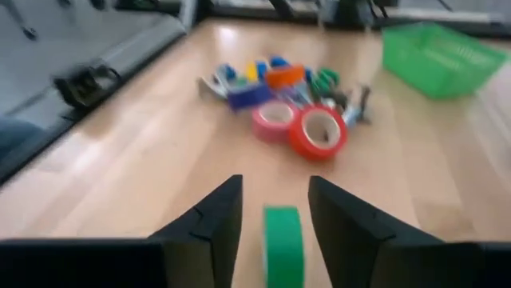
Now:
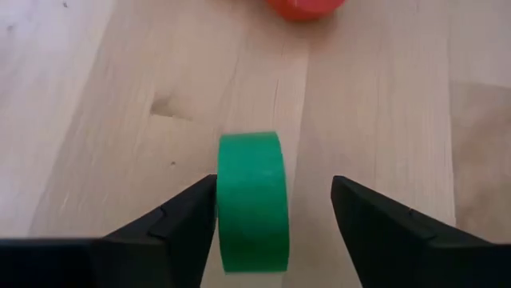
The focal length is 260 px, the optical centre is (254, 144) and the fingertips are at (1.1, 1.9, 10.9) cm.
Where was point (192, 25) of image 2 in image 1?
[248, 158]
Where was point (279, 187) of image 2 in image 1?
[297, 231]
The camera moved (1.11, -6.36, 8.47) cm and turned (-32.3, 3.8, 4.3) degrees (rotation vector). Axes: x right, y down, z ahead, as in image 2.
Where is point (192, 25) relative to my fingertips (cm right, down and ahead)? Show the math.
Same point in image 1: (248, 158)
Lens distortion: small
Corrected for the turn = (248, 158) rotated by (32.3, -3.8, -4.3) degrees = (223, 0)
Parallax in x = 223 - 192 = 31 px
Pixels from centre = 223 - 254 = -31 px
Depth = (focal length × move right - pixels from centre × move ahead) / parallax = (260 × 1.11 - (-31) × 8.47) / 31 = (288.6 - (-262.57)) / 31 = 551.17 / 31 = 17.8 cm
Right of the camera = (x - centre x) × depth / focal length = (192 - 254) × 17.8 / 260 = -4.2 cm
Down from the camera = (y - centre y) × depth / focal length = (25 - 144) × 17.8 / 260 = -8.1 cm
Offset = (right, down, depth) - fingertips = (-4.2, -8.1, 17.8) - (1.1, 1.9, 10.9) = (-5.3, -10.0, 6.9) cm
Is that point where the fingertips would close? no
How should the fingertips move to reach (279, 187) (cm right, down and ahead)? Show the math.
Same point in image 1: (297, 231)
Lens distortion: small
Corrected for the turn = (297, 231) rotated by (32.3, -3.8, -4.3) degrees = (279, 77)
Parallax in y = 77 - 187 = -110 px
Pixels from centre = 77 - 144 = -67 px
Depth = (focal length × move down - pixels from centre × move ahead) / parallax = (260 × (-6.36) - (-67) × 8.47) / (-110) = (-1653.6 - (-567.49)) / (-110) = -1086.11 / (-110) = 9.9 cm
Right of the camera = (x - centre x) × depth / focal length = (279 - 254) × 9.9 / 260 = 1.0 cm
Down from the camera = (y - centre y) × depth / focal length = (187 - 144) × 9.9 / 260 = 1.6 cm
Offset = (right, down, depth) - fingertips = (1.0, 1.6, 9.9) - (1.1, 1.9, 10.9) = (-0.1, -0.3, -1.0) cm
Is that point where the fingertips would close? yes
